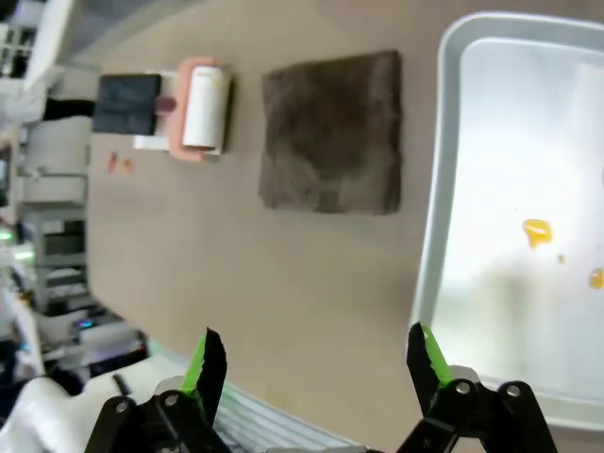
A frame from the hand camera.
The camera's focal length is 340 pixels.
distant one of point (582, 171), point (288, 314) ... point (288, 314)
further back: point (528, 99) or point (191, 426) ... point (528, 99)
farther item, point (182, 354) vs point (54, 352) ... point (54, 352)
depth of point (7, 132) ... 146.4 centimeters
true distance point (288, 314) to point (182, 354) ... 25.4 centimeters
